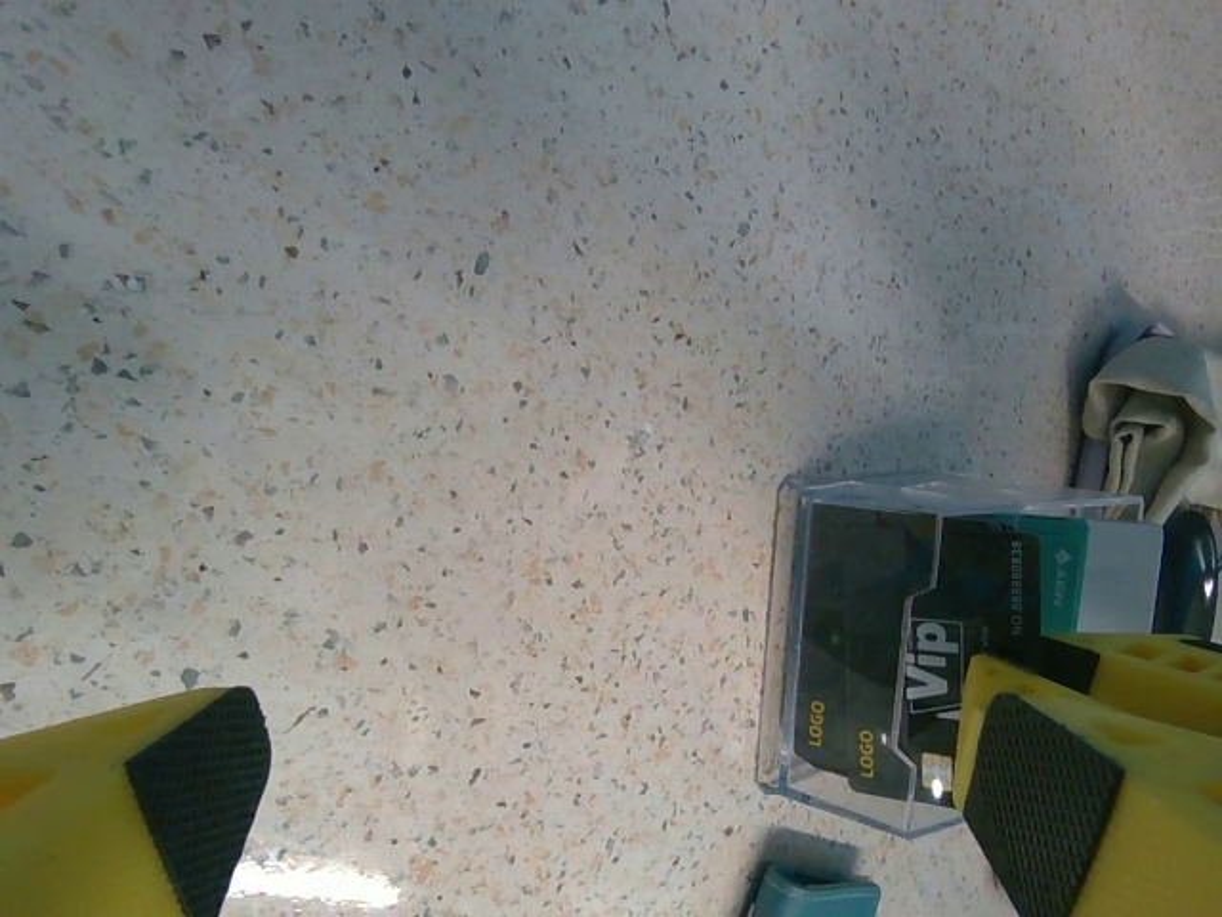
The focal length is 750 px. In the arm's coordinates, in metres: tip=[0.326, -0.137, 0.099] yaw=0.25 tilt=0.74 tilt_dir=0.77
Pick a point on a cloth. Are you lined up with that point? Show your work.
Cloth: pixel (1156, 396)
Where the gripper would land if lowered straight down: (370, 570)
Offset right in the picture: about 0.343 m
Offset up in the picture: about 0.030 m
Picture right, in the arm's axes = (cos(yaw), sin(yaw)) = (cos(0.25), sin(0.25)) = (0.969, 0.247)
Picture up, in the arm's axes = (-sin(yaw), cos(yaw)) = (-0.247, 0.969)
Move = offset right * picture right + offset up * picture up = 0.343 * (0.969, 0.247) + 0.030 * (-0.247, 0.969) = (0.325, 0.114) m
Target = tip + move = (0.326, -0.137) + (0.325, 0.114) = (0.651, -0.023) m
Distance to move = sqrt(0.325^2 + 0.114^2) = 0.344 m
Lined up (within 0.02 m)? 0.344 >= 0.02, so no
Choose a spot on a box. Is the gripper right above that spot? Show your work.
Box: pixel (905, 574)
Where the gripper would land if lowered straight down: (370, 570)
Offset right in the picture: about 0.144 m
Offset up in the picture: about -0.016 m
Picture right, in the arm's axes = (cos(yaw), sin(yaw)) = (cos(0.25), sin(0.25)) = (0.969, 0.247)
Picture up, in the arm's axes = (-sin(yaw), cos(yaw)) = (-0.247, 0.969)
Move = offset right * picture right + offset up * picture up = 0.144 * (0.969, 0.247) + (-0.016) * (-0.247, 0.969) = (0.143, 0.020) m
Target = tip + move = (0.326, -0.137) + (0.143, 0.020) = (0.469, -0.117) m
Distance to move = sqrt(0.143^2 + 0.020^2) = 0.144 m
Lined up (within 0.02 m)? 0.144 >= 0.02, so no
